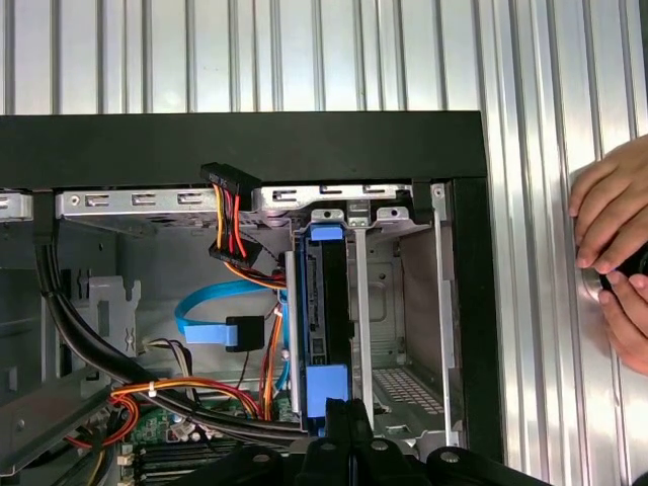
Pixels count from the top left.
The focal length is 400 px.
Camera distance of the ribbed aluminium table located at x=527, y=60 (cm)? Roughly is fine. About 40 centimeters.
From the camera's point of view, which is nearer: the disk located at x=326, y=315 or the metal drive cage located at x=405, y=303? Looks like the disk.
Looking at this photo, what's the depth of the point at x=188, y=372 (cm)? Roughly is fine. Maybe 29 centimeters.
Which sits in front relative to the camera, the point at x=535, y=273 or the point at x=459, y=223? The point at x=459, y=223 is closest.
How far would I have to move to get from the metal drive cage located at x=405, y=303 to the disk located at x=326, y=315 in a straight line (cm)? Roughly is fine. Just about 16 centimeters.
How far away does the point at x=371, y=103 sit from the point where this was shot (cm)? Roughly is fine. Roughly 38 centimeters.
